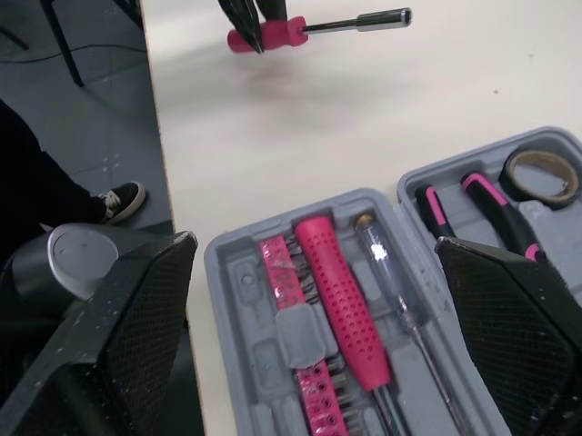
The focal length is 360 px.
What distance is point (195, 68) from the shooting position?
344 millimetres

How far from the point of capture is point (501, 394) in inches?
2.89

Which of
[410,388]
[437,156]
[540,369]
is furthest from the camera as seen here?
[437,156]

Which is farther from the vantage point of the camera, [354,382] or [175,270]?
[354,382]

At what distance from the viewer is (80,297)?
300 millimetres

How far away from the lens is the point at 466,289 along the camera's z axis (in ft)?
0.282

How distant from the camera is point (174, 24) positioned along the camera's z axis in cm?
38.7

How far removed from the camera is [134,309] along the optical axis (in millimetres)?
63

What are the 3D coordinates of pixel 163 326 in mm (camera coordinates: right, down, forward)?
(-28, 23, 76)

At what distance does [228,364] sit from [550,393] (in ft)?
0.535

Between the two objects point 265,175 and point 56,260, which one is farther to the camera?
point 56,260

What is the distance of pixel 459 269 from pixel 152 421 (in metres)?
0.078

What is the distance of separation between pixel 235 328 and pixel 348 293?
6.9 centimetres

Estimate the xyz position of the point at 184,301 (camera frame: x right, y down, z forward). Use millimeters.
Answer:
(-28, 21, 91)

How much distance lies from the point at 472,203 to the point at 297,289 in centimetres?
12.3

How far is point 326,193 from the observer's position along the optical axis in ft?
0.837

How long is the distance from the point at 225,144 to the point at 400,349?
0.665 feet

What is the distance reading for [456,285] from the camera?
9.1cm

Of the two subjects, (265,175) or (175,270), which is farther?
(265,175)

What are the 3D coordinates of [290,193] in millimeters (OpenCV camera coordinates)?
(-1, -20, 260)

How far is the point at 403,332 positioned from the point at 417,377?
0.079ft

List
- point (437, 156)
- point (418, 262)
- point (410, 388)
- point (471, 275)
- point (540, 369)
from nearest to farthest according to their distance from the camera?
point (540, 369), point (471, 275), point (410, 388), point (418, 262), point (437, 156)

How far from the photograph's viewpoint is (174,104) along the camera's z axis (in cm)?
32.7
